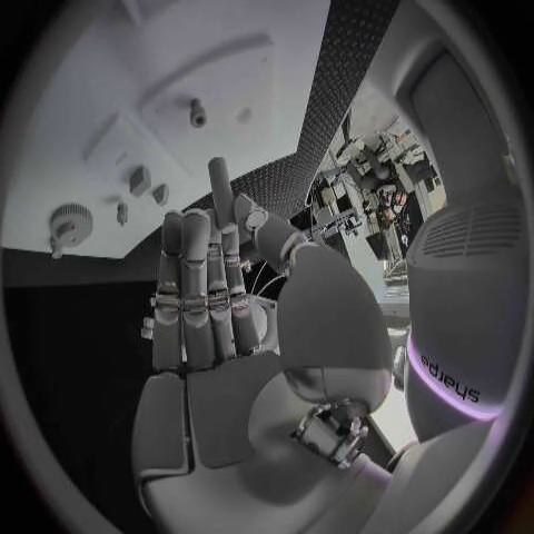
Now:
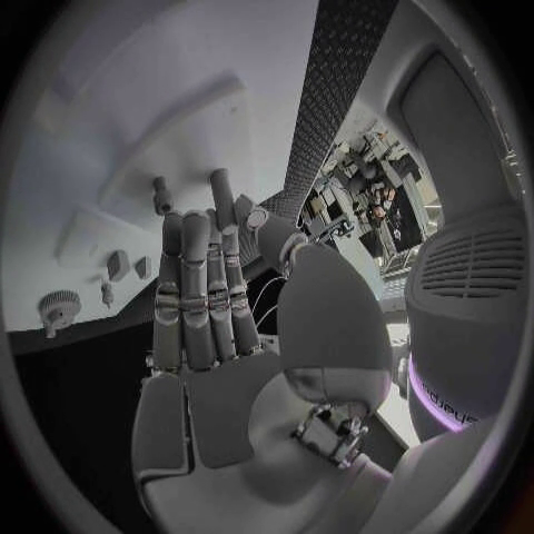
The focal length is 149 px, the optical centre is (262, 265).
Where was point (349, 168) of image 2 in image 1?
[363, 166]
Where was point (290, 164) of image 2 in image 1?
[305, 127]
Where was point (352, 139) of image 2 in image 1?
[367, 137]
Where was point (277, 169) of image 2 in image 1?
[293, 127]
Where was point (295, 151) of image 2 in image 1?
[309, 115]
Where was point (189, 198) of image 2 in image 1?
[215, 130]
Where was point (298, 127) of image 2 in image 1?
[313, 91]
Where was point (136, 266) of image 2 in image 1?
[154, 193]
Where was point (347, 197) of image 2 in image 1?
[358, 194]
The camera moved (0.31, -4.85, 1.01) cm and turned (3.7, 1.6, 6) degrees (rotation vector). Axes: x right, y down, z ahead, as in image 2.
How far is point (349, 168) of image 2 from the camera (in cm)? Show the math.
Match in image 1: (363, 166)
Lens distortion: too large to triangulate
Depth ≈ 222.4 cm
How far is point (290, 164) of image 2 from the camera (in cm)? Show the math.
Match in image 1: (305, 127)
Lens distortion: too large to triangulate
Depth ≈ 18.0 cm
